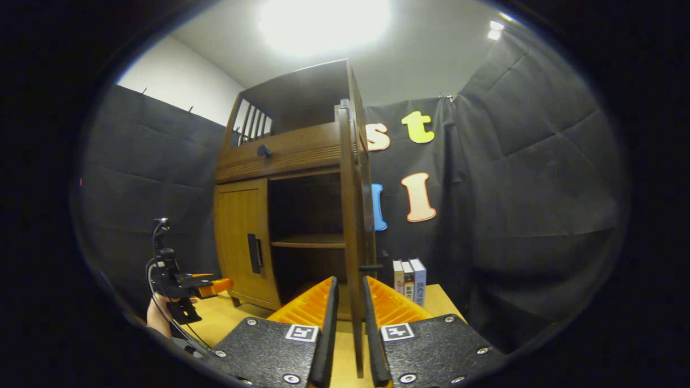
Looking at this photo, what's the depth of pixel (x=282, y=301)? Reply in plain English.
Close to 43.7 cm.
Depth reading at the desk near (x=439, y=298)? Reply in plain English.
It's roughly 48.1 cm from the lens.
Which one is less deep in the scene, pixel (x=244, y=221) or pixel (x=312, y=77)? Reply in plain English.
Pixel (x=244, y=221) is closer.
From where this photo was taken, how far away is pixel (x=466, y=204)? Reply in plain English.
Roughly 72.3 cm from the viewpoint.
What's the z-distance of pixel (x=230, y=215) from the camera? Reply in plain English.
Estimated at 50.0 cm.
